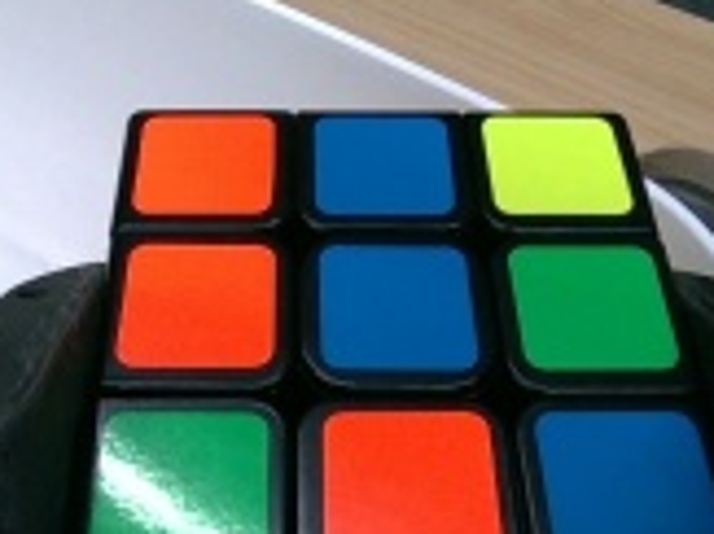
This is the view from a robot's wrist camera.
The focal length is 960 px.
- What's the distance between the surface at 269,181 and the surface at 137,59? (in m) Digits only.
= 0.103
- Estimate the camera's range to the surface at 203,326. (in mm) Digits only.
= 92
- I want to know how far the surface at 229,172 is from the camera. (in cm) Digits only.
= 10.6
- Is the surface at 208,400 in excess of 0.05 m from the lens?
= yes
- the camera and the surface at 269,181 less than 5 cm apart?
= no
